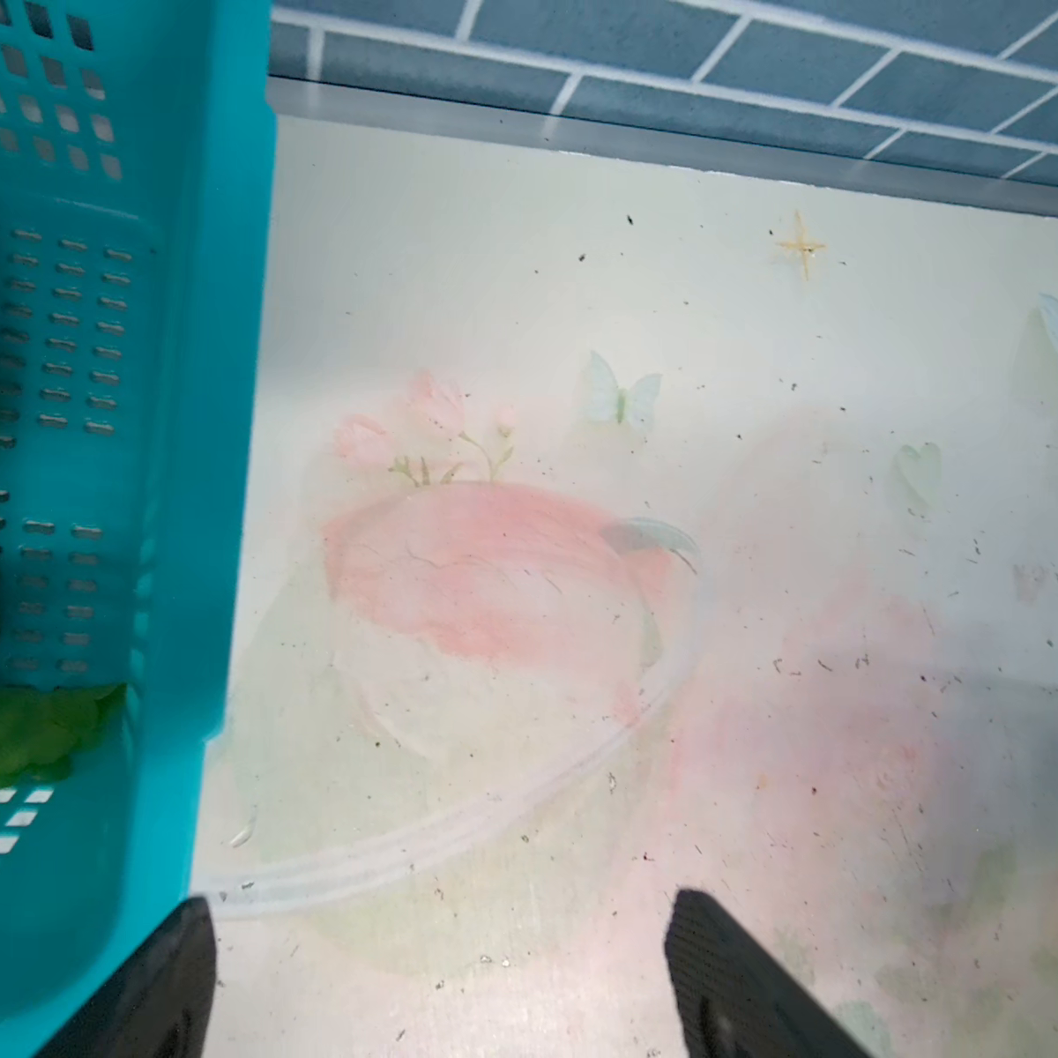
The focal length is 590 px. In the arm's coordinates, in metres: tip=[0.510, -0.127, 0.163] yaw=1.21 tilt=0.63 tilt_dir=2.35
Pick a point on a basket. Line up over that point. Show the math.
Basket: pixel (66, 137)
Where the gripper would land: (323, 753)
Error right in the image ≈ -0.093 m
Error up in the image ≈ 0.198 m
Image right, in the arm's axes = (cos(yaw), sin(yaw)) = (cos(1.21), sin(1.21)) = (0.353, 0.936)
Image up, in the arm's axes = (-sin(yaw), cos(yaw)) = (-0.936, 0.353)
Move = error right × image right + error up × image up = -0.093 × (0.353, 0.936) + 0.198 × (-0.936, 0.353) = (-0.218, -0.017) m
Goal = tip + move = (0.510, -0.127) + (-0.218, -0.017) = (0.292, -0.144) m
Distance to move = √((-0.218)² + (-0.017)²) = 0.219 m
Lined up to begin with (within 0.02 m)? 0.219 ≥ 0.02, so no
